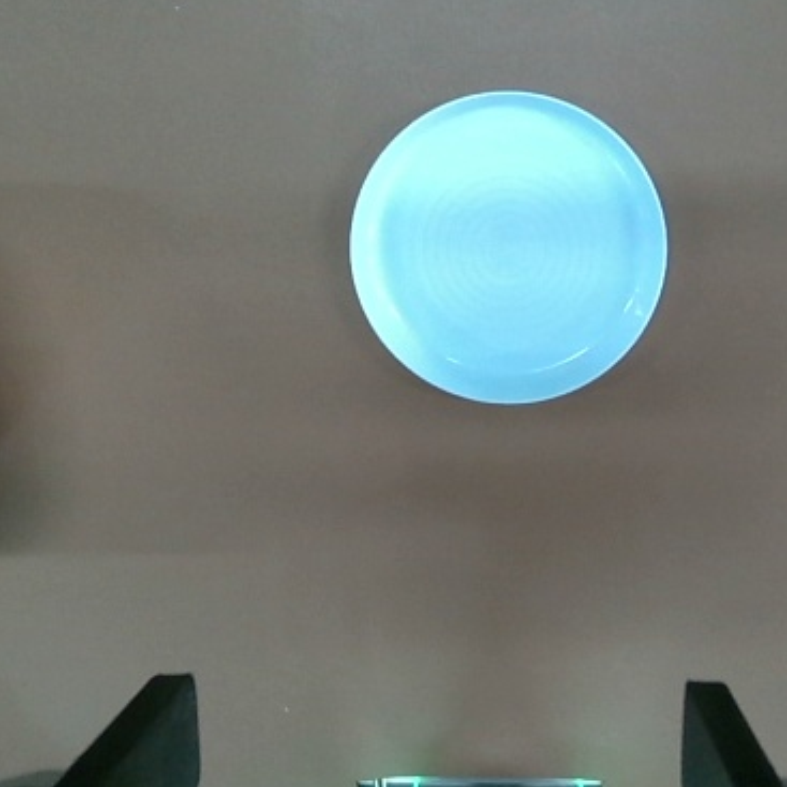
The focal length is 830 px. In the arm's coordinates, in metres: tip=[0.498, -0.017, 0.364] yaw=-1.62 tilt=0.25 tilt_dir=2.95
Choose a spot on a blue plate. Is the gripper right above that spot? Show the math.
Blue plate: at (511, 247)
Going straight down, the gripper lands at: (501, 280)
Error right in the picture: about 0.006 m
Error up in the picture: about 0.020 m
Picture right, in the arm's axes = (cos(yaw), sin(yaw)) = (cos(-1.62), sin(-1.62)) = (-0.049, -0.999)
Picture up, in the arm's axes = (-sin(yaw), cos(yaw)) = (0.999, -0.049)
Move = error right * picture right + error up * picture up = 0.006 * (-0.049, -0.999) + 0.020 * (0.999, -0.049) = (0.020, -0.007) m
Goal = tip + move = (0.498, -0.017) + (0.020, -0.007) = (0.518, -0.024) m
Length of the move = sqrt(0.020^2 + (-0.007)^2) = 0.021 m
Lined up (within 0.02 m)? 0.021 >= 0.02, so no
